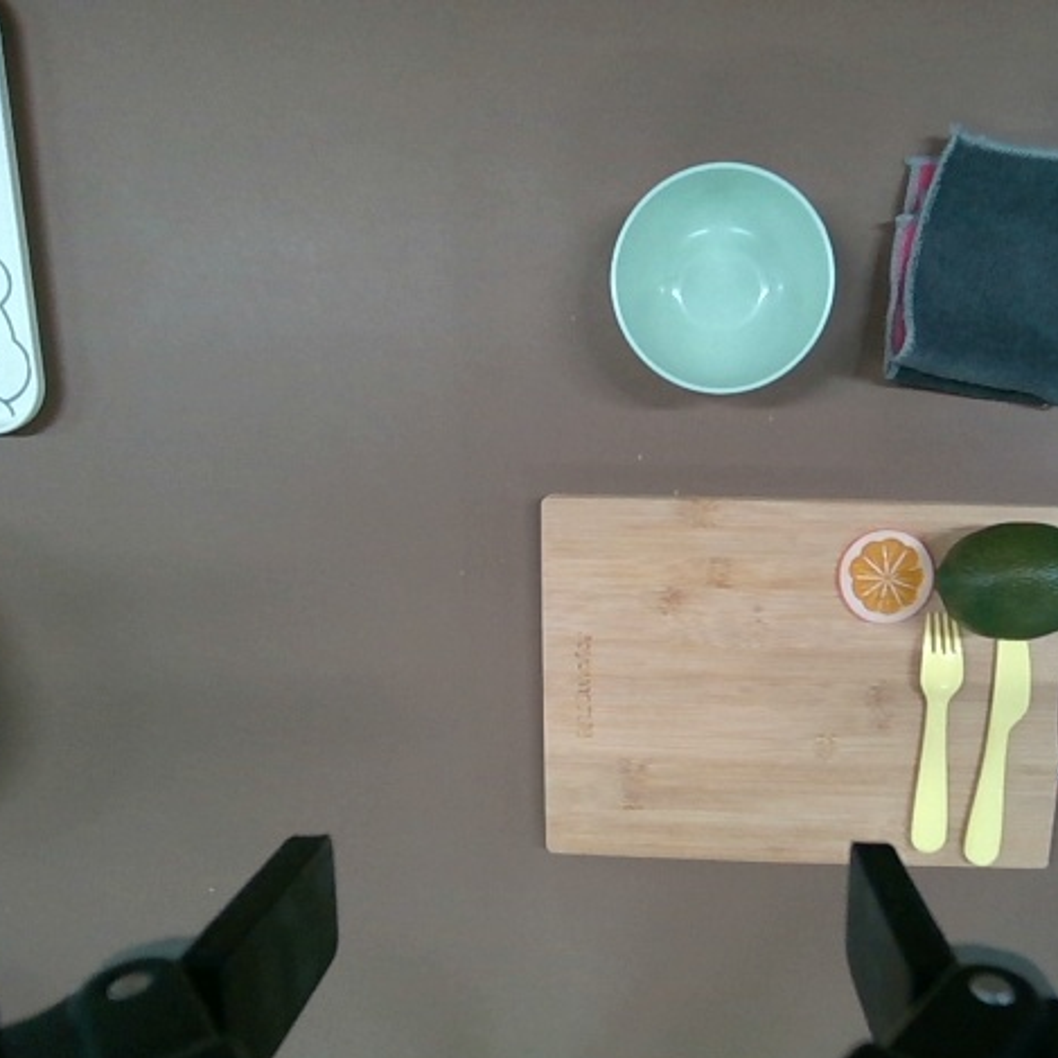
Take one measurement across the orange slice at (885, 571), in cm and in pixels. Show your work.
Physical size ≈ 5.8 cm
Edge pixels: (885, 531), (885, 623)
Apparent size = 623 - 531 = 92 px
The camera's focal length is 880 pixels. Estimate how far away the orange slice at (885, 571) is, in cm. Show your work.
Depth = focal length * physical size / apparent size = 880 * 5.8 / 92 = 55.5 cm
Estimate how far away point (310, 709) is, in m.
0.586
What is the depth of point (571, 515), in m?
0.543
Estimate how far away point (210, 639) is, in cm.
58.1
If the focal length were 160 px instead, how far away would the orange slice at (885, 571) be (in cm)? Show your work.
Depth = focal length * physical size / apparent size = 160 * 5.8 / 92 = 10.1 cm
